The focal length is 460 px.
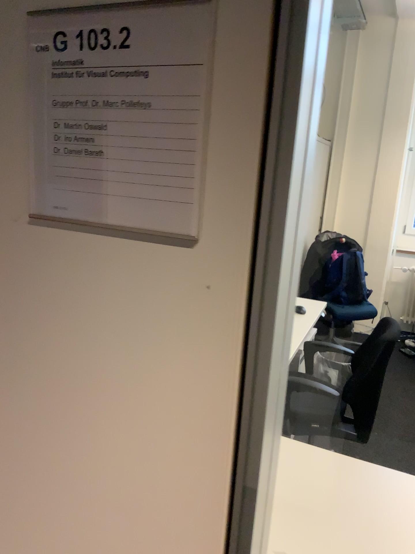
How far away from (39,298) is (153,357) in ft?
0.54

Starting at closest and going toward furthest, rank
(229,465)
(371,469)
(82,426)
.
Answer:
(229,465)
(82,426)
(371,469)

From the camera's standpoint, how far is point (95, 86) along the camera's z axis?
0.49 meters

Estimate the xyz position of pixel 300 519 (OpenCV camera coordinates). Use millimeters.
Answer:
(234, 618, 1153)

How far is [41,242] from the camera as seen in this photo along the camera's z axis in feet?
1.77

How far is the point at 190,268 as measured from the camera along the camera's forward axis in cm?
46

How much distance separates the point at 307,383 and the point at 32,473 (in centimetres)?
164

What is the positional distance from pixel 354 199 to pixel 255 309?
172 inches

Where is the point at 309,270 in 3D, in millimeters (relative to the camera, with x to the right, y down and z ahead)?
(432, -2, 1952)

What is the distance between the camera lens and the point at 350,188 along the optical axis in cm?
453

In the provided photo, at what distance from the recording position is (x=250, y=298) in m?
0.45

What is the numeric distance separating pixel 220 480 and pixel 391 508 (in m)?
0.94

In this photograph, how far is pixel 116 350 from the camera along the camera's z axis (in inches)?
20.3

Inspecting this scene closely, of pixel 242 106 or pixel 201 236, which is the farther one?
pixel 201 236

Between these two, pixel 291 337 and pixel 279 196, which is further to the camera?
pixel 291 337

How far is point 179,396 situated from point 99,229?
0.20m

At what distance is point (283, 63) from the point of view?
394 mm

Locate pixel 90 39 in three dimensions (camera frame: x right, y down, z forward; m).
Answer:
(-0.12, -0.24, 0.49)

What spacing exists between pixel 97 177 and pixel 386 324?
2.50 feet

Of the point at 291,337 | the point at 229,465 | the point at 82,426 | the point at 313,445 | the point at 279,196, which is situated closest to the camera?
the point at 279,196

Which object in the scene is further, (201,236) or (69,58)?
(69,58)

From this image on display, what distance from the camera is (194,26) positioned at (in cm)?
42

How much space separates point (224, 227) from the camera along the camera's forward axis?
0.44 m
